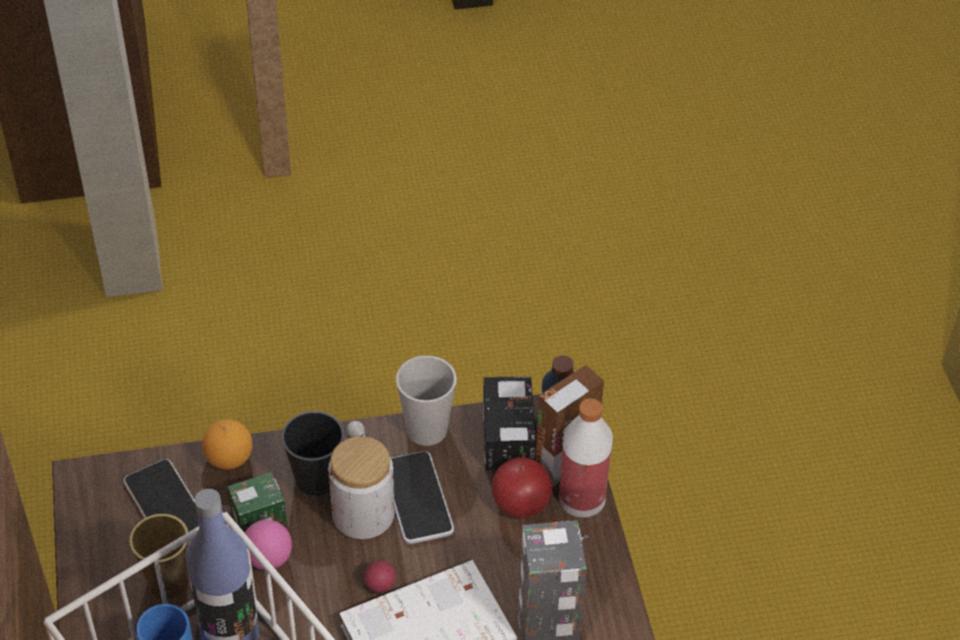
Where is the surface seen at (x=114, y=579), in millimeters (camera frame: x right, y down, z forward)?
(-452, 321, 2205)

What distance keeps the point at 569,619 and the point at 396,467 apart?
1.246 feet

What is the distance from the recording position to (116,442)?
12.202 ft

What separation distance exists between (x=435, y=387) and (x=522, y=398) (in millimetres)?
127

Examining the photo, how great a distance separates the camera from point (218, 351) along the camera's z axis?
12.756 feet

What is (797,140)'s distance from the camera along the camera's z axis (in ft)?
14.321

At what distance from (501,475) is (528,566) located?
0.875ft

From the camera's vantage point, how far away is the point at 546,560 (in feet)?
7.171

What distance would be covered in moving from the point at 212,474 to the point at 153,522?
182mm

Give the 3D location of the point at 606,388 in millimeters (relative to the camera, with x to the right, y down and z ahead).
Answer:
(272, 147, 3836)

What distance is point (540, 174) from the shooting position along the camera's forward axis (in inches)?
168.17

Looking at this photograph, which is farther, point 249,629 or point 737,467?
point 737,467

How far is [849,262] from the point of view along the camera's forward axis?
161.21 inches

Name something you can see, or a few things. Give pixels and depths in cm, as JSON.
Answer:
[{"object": "phone", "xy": [162, 493], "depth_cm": 247.3}]

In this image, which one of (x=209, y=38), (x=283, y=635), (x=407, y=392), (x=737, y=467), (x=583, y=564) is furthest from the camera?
(x=209, y=38)

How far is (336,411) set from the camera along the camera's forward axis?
378.3cm

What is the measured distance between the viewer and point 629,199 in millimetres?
4220

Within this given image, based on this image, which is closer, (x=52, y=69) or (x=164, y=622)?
(x=164, y=622)
